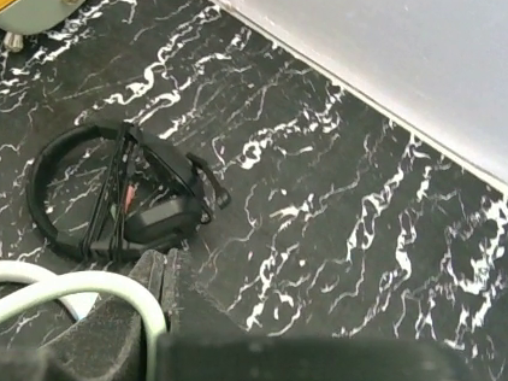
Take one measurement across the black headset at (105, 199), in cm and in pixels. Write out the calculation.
Real size ≈ 16.3 cm
Endpoints: (49, 242), (175, 147)
Apparent size = √((175 − 49)² + (242 − 147)²) = 158 px
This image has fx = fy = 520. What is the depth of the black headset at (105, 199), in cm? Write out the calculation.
Distance from the camera = focal length × real size ÷ apparent size = 520 × 16.3 ÷ 158 = 53.6 cm
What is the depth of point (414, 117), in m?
0.697
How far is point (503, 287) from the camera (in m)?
0.599
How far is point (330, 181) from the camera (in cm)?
64.1
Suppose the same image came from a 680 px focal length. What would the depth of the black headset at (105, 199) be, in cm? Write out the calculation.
Distance from the camera = focal length × real size ÷ apparent size = 680 × 16.3 ÷ 158 = 70.2 cm
